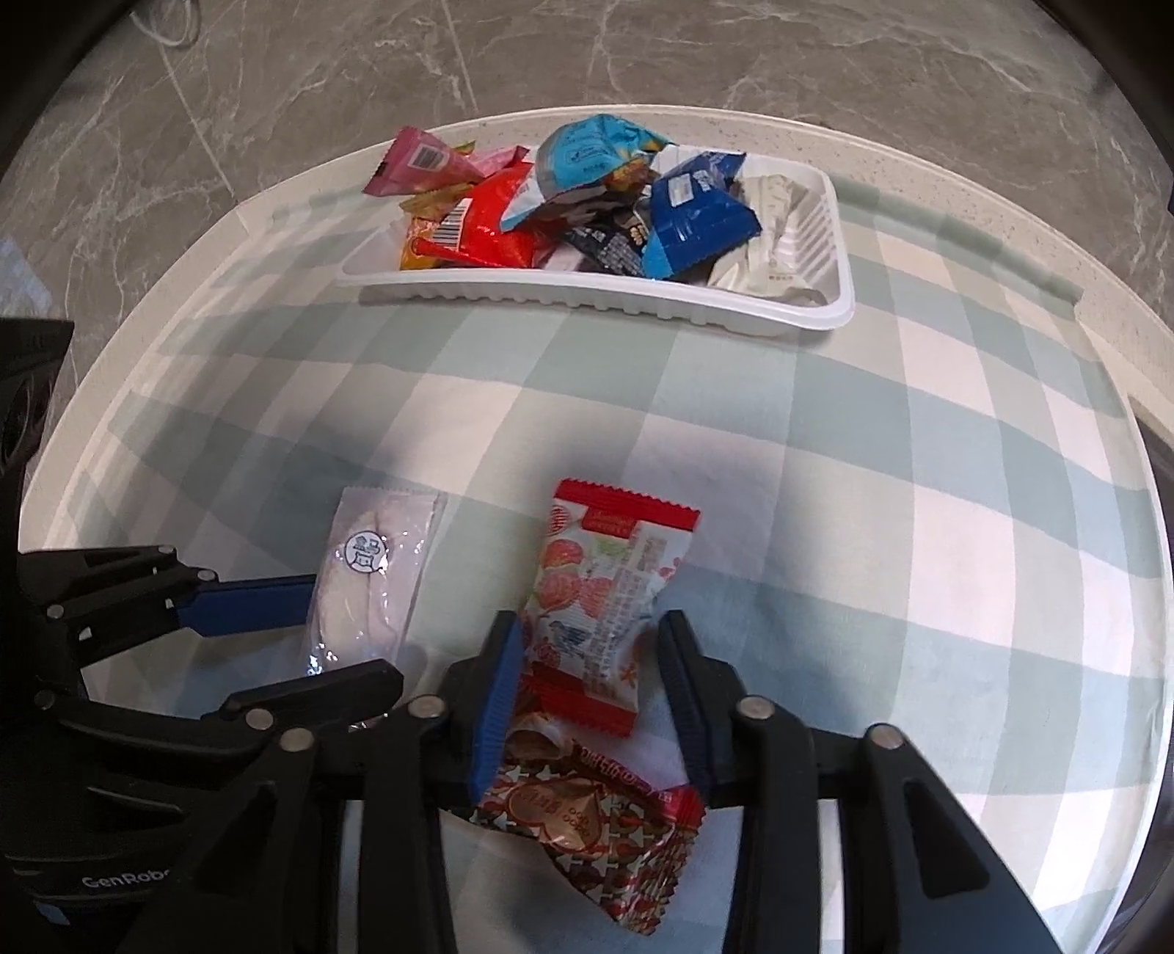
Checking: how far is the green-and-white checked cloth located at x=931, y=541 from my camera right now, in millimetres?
127 mm

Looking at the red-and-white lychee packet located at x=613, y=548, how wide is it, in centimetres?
3.4 cm

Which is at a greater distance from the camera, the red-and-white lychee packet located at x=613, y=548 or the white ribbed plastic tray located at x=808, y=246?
The white ribbed plastic tray

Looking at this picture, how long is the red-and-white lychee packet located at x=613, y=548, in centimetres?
6.8 cm

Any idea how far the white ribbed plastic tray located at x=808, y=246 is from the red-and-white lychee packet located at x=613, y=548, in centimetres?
19.8 cm

